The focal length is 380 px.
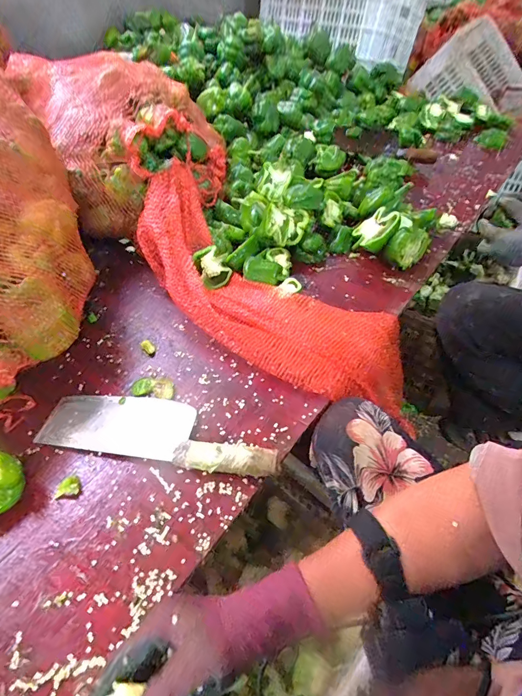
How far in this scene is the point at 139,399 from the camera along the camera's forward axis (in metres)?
0.54

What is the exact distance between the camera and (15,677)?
0.34 m

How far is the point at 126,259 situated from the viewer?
2.535ft

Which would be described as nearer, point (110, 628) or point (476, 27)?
point (110, 628)

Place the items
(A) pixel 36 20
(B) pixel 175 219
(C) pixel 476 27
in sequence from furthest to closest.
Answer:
(A) pixel 36 20
(C) pixel 476 27
(B) pixel 175 219

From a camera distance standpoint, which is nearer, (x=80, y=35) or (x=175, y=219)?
(x=175, y=219)

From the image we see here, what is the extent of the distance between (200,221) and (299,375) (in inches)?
14.41

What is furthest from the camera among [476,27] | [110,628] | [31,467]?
[476,27]

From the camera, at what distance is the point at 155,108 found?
0.72 meters

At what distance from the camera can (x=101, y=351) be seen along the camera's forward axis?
613 mm

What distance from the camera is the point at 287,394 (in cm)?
54.3

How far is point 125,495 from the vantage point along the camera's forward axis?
45.4cm

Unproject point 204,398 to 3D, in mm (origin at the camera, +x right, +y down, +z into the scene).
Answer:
(-82, 72, 547)

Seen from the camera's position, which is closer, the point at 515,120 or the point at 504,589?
the point at 504,589

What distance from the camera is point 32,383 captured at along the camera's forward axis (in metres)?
0.59

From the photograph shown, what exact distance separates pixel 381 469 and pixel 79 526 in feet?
1.11

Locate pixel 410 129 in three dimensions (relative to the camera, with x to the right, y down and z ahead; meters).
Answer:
(0.339, -0.495, 0.859)

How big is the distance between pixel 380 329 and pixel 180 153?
548mm

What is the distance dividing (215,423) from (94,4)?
4.144 feet

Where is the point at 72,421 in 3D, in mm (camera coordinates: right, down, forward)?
(-259, 101, 520)

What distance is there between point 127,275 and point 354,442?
560mm

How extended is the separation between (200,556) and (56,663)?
5.99 inches

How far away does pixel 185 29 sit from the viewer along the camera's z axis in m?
1.01
